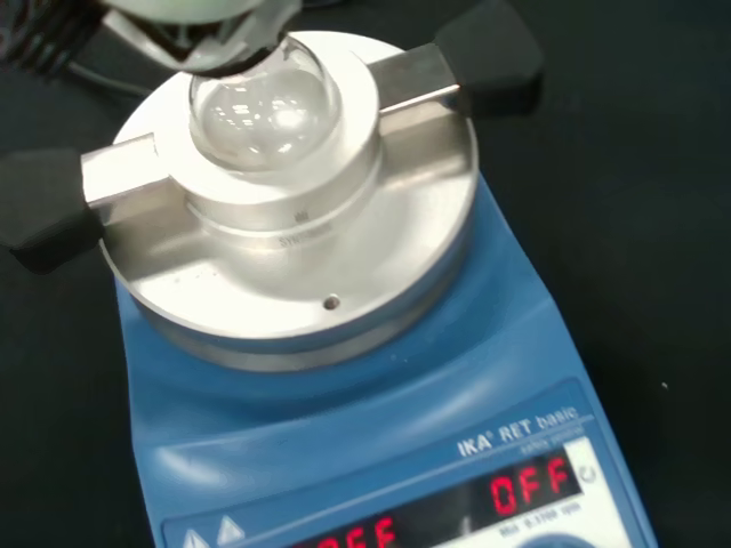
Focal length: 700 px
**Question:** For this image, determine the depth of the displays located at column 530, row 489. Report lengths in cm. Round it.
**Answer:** Roughly 24cm from the viewpoint.

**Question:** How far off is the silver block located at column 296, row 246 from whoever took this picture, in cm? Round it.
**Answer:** Maybe 24cm.

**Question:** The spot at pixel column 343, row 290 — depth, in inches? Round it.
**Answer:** It's 9in away.

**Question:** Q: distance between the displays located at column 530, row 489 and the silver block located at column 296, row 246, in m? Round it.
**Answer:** 0.12m or so.

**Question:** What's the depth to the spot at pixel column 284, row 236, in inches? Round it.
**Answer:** 9in or so.

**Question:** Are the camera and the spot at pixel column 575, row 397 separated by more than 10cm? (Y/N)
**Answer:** Y

